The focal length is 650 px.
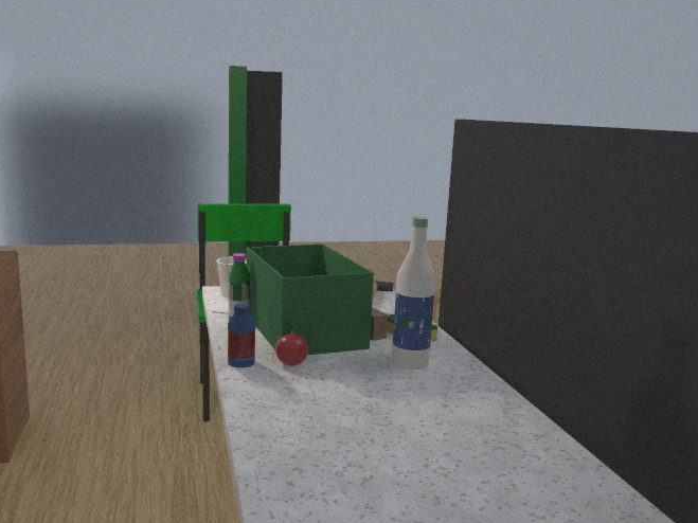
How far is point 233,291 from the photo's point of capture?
1511mm

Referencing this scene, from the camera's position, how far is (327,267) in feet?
5.26

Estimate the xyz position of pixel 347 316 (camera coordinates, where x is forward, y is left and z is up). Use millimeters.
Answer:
(1371, 3, -115)

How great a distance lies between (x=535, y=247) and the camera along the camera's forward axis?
4.970 feet

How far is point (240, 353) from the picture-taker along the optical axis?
4.141ft

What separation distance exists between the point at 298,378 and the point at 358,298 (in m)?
0.23

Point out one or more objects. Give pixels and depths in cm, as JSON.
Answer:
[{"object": "bottle", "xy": [238, 284], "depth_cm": 150.6}]

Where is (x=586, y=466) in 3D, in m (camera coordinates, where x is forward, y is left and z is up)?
(0.989, -0.349, -0.303)

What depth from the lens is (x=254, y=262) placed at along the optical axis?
149.3cm

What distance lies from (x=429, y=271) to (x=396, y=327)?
0.436 feet

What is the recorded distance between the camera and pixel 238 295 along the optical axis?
1.51 meters

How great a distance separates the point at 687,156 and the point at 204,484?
1.81 m

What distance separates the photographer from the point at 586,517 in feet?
2.84

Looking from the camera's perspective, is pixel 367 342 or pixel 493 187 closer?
pixel 367 342

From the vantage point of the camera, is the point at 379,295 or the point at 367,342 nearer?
the point at 367,342

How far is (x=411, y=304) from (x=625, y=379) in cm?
41.0

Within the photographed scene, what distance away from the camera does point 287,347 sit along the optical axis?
126.6cm

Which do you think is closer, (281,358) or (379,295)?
(281,358)
